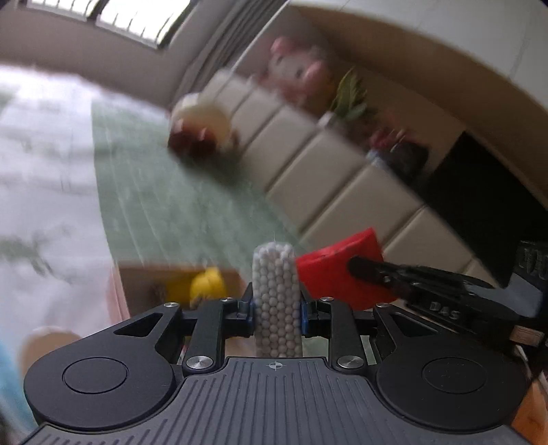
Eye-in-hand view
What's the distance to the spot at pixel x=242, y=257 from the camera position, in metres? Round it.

0.53 m

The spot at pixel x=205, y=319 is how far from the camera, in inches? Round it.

3 in

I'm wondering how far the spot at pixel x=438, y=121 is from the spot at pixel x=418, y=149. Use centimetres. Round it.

43 cm

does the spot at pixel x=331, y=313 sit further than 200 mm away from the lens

No

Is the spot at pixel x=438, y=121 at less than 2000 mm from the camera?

Yes

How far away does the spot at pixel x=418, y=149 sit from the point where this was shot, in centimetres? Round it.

79 cm

